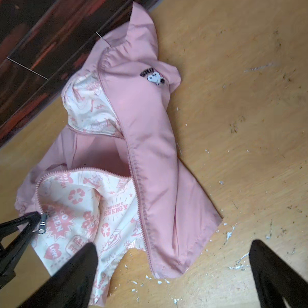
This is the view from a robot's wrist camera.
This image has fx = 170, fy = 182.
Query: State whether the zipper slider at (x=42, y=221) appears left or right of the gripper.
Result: Pretty sure it's left.
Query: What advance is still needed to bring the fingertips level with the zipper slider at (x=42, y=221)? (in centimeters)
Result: 14.7 cm forward.
